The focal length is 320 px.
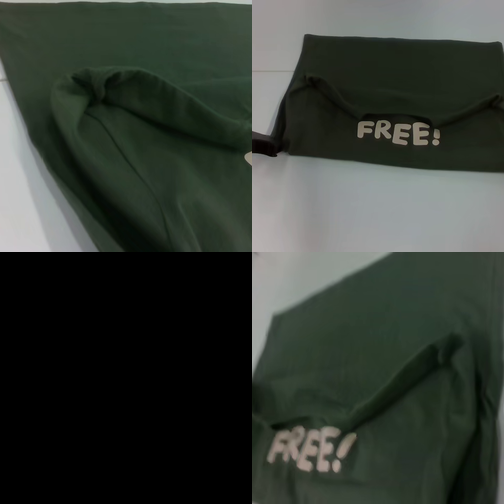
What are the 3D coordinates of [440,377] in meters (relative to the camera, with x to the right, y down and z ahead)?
(0.064, -0.001, 0.330)

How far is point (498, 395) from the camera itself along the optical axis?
0.926ft

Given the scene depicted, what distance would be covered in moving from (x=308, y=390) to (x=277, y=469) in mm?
123

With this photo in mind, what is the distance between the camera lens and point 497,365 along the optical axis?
0.977 feet

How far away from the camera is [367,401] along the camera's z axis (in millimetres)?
376

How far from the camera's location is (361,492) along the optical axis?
1.050 feet

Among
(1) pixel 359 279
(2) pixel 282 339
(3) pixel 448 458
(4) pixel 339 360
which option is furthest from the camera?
(2) pixel 282 339

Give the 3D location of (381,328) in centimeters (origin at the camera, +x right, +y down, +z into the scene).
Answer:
(0.5, -6.9, 44.3)

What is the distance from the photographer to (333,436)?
15.51 inches

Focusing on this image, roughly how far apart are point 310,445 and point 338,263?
394mm

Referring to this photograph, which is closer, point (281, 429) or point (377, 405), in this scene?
point (377, 405)

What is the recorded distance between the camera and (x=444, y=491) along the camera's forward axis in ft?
0.868

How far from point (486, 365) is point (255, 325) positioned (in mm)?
658

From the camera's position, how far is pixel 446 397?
0.313 metres

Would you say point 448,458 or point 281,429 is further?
point 281,429

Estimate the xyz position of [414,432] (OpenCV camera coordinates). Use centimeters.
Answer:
(3.7, 5.4, 31.5)

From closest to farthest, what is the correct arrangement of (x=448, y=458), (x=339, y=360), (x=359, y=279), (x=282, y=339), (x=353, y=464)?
(x=448, y=458), (x=353, y=464), (x=339, y=360), (x=359, y=279), (x=282, y=339)

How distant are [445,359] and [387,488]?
0.143m

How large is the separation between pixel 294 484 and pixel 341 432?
9.0 centimetres

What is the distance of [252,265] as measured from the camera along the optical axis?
3.658 ft

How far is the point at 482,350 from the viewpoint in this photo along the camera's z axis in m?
0.315

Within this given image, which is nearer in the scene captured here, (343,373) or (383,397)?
(383,397)

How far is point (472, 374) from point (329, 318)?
12.86 inches
